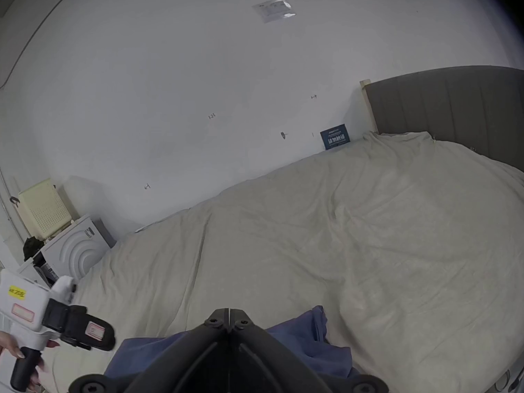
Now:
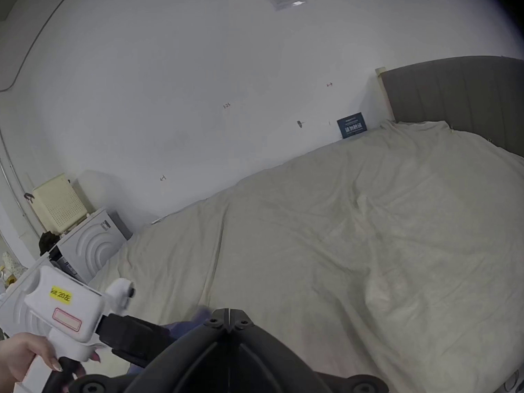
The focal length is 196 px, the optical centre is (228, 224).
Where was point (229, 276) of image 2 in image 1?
[208, 285]
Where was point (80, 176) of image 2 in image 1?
[66, 181]
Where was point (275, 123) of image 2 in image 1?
[259, 134]
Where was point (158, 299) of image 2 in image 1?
[139, 307]
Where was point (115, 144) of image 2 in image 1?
[101, 151]
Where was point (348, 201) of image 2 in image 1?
[326, 212]
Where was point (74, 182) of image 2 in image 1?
[59, 187]
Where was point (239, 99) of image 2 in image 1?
[224, 109]
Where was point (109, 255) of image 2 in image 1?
[92, 262]
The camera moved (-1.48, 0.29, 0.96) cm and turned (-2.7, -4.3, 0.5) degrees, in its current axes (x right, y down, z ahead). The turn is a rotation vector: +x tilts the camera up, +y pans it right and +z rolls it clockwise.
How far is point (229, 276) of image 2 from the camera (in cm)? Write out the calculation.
Same point in image 1: (208, 285)
Lens distortion: small
Without the rotation = (208, 285) rotated by (2.7, 4.3, -0.5) degrees = (223, 275)
Disparity in x = 223 − 229 = -6 px, too small to triangulate
Depth ≈ 45.6 cm
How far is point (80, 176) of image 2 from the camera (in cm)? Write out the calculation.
Same point in image 1: (66, 181)
Lens distortion: too large to triangulate
Depth ≈ 148.1 cm
